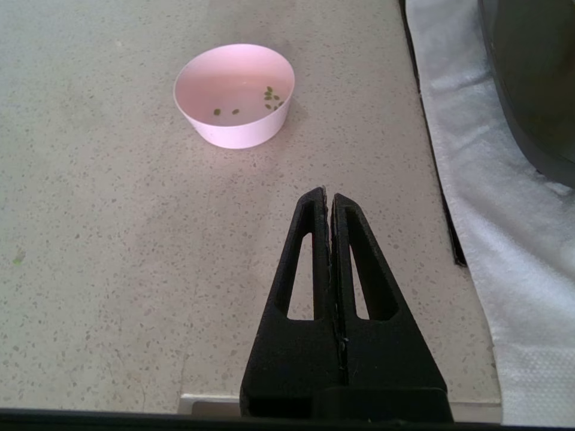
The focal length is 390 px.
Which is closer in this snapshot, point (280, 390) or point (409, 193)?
point (280, 390)

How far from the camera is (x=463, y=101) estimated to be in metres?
0.397

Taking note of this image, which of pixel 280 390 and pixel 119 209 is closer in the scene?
pixel 280 390

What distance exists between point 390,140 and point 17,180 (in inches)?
14.15

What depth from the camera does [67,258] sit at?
1.062 feet

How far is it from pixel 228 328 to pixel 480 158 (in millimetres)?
268

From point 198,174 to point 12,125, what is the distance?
0.214 m

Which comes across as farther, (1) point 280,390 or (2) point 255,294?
(2) point 255,294

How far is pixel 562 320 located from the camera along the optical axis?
0.283 m

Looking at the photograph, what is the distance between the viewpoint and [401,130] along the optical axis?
15.57 inches

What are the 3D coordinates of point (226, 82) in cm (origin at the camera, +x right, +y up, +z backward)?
(-6.5, 14.1, -41.7)

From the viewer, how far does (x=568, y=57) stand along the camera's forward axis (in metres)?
0.245

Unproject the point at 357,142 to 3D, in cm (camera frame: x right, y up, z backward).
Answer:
(6.9, 7.1, -38.8)

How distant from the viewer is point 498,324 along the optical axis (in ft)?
0.938

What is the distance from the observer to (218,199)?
0.352 meters

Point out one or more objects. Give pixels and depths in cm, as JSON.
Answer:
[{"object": "bowl", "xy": [235, 95], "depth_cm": 41.6}]

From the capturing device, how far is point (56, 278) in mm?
316

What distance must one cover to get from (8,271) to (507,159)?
1.456 feet
